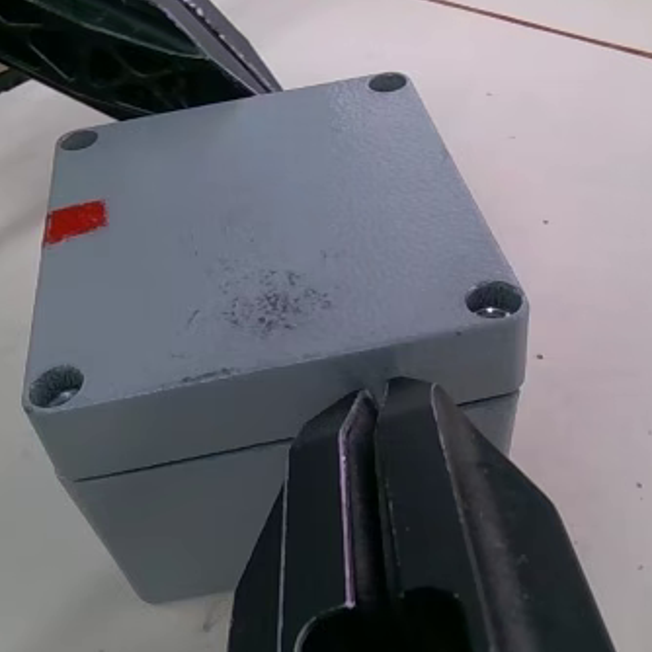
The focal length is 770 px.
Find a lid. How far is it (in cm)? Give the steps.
Position in the image: (270, 225)
Endpoints: (36, 314), (482, 224)
Apparent size = sqrt((482 - 36)^2 + (314 - 224)^2) = 455 px
Physical size: about 6.6 cm
Depth = focal length * physical size / apparent size = 770 * 6.6 / 455 = 11.2 cm
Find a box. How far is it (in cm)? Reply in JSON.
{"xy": [172, 518], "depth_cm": 11.9}
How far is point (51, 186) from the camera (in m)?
0.131
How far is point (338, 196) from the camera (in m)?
0.121
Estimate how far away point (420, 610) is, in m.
0.065
